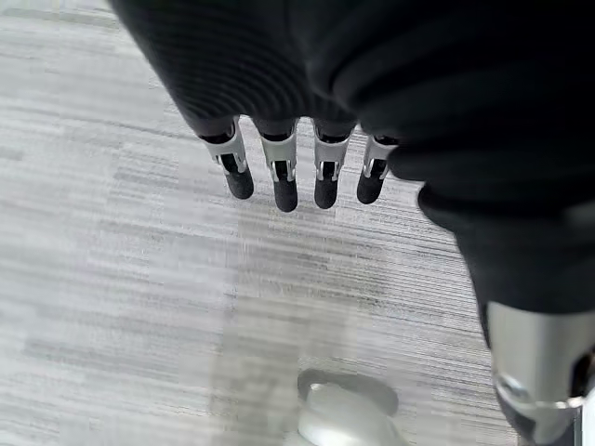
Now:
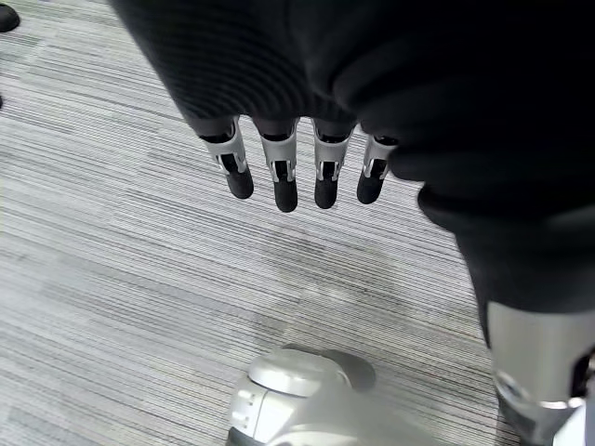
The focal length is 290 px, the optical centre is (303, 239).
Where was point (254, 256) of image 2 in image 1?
[254, 281]
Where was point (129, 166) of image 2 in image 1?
[96, 196]
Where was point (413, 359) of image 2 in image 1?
[432, 365]
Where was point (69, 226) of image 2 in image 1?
[40, 274]
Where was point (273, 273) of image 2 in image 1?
[277, 295]
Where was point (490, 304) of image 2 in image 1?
on the gripper
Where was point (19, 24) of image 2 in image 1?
out of view
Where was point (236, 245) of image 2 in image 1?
[233, 271]
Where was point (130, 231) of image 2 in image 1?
[112, 271]
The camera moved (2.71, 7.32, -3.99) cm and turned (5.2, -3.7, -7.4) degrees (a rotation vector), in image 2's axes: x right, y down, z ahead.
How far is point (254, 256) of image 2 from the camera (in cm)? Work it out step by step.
Same point in image 1: (254, 281)
Lens distortion: small
With the camera's turn undone = (254, 281) rotated by (-5.2, 3.7, 7.4) degrees = (266, 302)
Parallax in y = 302 - 256 = 46 px
Pixels from centre = 302 - 239 = 63 px
Depth = (focal length * move down - pixels from centre * move ahead) / parallax = (290 * 7.32 - 63 * (-3.99)) / 46 = (2122.8 - (-251.37)) / 46 = 2374.17 / 46 = 51.6 cm
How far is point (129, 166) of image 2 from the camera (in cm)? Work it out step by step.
Same point in image 1: (96, 196)
Lens distortion: small
With the camera's turn undone = (96, 196) rotated by (-5.2, 3.7, 7.4) degrees = (131, 200)
Parallax in y = 200 - 166 = 34 px
Pixels from centre = 200 - 239 = -39 px
Depth = (focal length * move down - pixels from centre * move ahead) / parallax = (290 * 7.32 - (-39) * (-3.99)) / 34 = (2122.8 - 155.61) / 34 = 1967.19 / 34 = 57.9 cm
